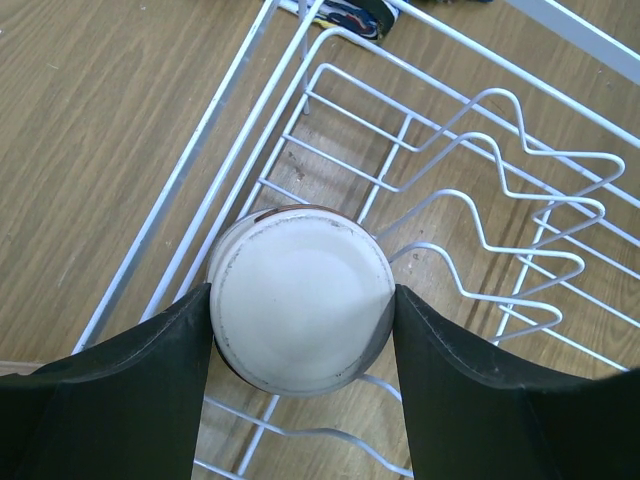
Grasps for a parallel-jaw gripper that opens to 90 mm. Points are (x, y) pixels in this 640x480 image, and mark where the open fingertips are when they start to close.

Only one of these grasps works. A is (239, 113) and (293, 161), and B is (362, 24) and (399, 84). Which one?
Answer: A

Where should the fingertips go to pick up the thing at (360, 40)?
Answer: [[260, 94], [295, 147]]

